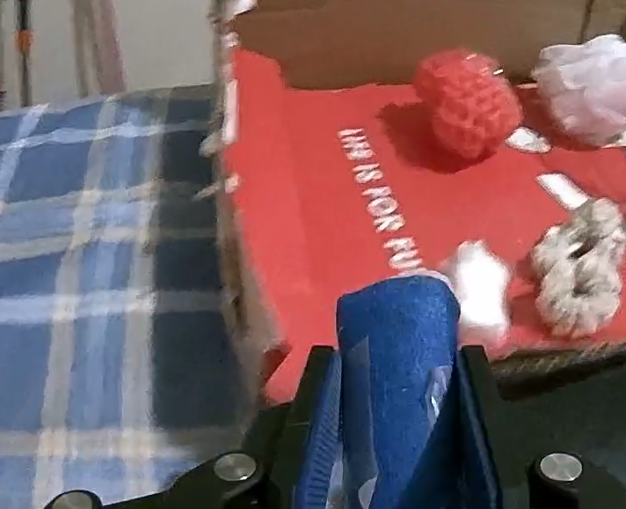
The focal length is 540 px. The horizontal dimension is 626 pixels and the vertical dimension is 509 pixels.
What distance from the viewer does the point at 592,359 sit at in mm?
177

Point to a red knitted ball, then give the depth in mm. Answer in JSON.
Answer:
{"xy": [468, 102], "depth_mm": 284}

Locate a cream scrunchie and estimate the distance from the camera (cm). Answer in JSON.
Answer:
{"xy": [578, 265], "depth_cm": 22.1}

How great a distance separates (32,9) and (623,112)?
4.081ft

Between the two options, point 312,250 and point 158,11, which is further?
point 158,11

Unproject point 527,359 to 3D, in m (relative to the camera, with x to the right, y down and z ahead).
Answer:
(0.072, 0.037, 0.172)

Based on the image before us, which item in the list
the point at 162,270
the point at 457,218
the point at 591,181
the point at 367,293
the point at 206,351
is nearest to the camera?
the point at 367,293

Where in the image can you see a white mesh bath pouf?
(600,86)

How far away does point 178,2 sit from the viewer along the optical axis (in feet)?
3.721

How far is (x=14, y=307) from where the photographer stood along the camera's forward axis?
9.18 inches

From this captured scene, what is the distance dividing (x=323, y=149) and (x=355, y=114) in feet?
0.157

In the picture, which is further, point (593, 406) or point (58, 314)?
point (58, 314)

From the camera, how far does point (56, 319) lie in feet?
0.752

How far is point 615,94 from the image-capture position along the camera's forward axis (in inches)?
12.04

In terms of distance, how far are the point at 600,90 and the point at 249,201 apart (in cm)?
24.0

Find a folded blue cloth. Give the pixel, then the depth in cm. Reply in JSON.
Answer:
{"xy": [399, 394], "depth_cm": 10.8}

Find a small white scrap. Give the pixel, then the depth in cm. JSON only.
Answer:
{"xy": [476, 279], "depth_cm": 22.0}

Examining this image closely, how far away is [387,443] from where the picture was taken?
10.3 cm

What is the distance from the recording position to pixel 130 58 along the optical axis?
120.7cm

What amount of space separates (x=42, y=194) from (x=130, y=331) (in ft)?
0.403

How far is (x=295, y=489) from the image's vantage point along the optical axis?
0.078m

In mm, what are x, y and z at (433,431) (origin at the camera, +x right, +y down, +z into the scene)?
(23, 36, 103)
